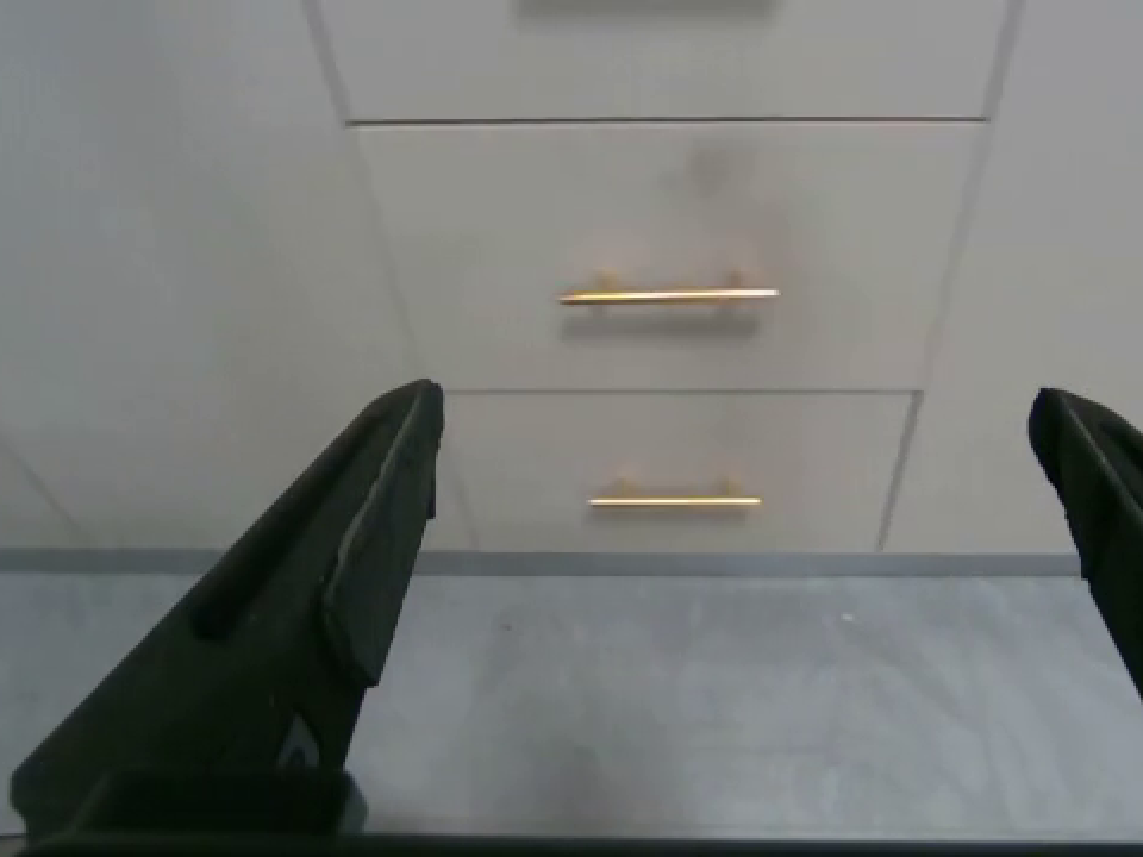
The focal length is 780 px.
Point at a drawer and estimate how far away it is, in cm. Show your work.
Pixel: (453, 58)
Edge pixels: (334, 60), (991, 60)
Apparent size = 991 − 334 = 657 px
Actual size ≈ 38.9 cm
Depth = focal length × actual size / apparent size = 780 × 38.9 / 657 = 46.2 cm
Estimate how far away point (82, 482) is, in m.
0.746
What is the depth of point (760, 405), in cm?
65.0
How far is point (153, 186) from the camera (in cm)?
52.4
